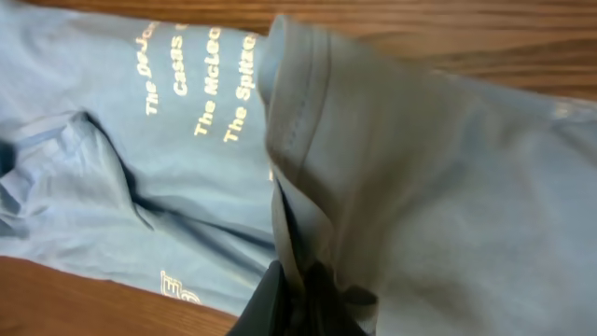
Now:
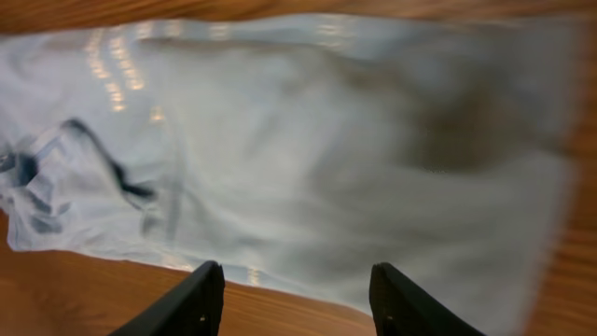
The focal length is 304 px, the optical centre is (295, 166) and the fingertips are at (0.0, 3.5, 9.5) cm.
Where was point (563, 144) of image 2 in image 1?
out of view
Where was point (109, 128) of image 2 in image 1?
[132, 131]
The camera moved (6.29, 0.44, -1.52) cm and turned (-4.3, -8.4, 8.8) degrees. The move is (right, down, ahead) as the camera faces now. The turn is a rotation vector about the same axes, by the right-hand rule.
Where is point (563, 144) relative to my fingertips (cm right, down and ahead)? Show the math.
In image 1: out of view, so can't triangulate
Estimated depth ≈ 13.0 cm
Right of the camera ≈ 11.6 cm
Down from the camera ≈ -1.0 cm
From the fingertips = (right, down, depth) − fingertips = (11.6, -1.0, 13.0) − (0.0, 3.5, 9.5) = (11.6, -4.5, 3.5) cm
Between the fingers? no
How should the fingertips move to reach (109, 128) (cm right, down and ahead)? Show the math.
In image 1: (132, 131)
Lens distortion: small
With the camera's turn undone = (132, 131) rotated by (4.3, 8.4, -8.8) degrees = (180, 131)
Disparity in x = 180 − 109 = 71 px
Pixels from centre = 180 − 295 = -115 px
Depth = (focal length × move right − pixels from centre × move ahead) / disparity = (304 × 6.29 − (-115) × (-1.52)) / 71 = (1912.16 − 174.8) / 71 = 1737.36 / 71 = 24.5 cm
Right of the camera ≈ -15.2 cm
Down from the camera ≈ -3.1 cm
From the fingertips = (right, down, depth) − fingertips = (-15.2, -3.1, 24.5) − (0.0, 3.5, 9.5) = (-15.2, -6.6, 15.0) cm
Between the fingers? no
